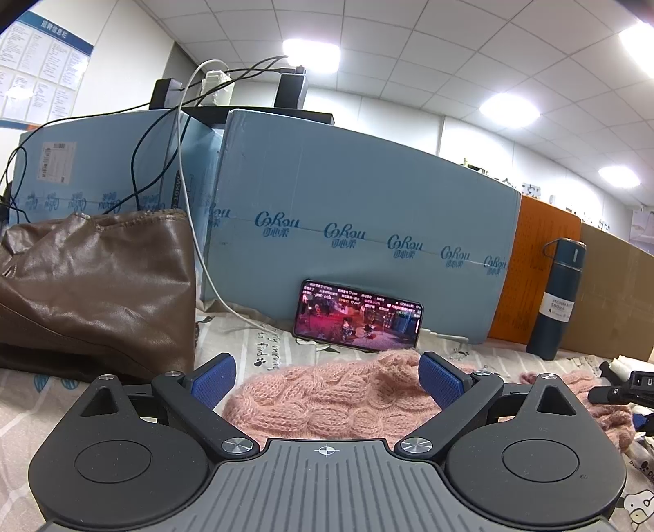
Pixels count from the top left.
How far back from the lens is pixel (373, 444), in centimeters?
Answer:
6.2 cm
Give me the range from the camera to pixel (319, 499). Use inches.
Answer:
1.8 in
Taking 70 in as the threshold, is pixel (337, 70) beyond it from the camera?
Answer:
yes
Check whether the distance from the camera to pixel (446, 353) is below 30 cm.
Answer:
no
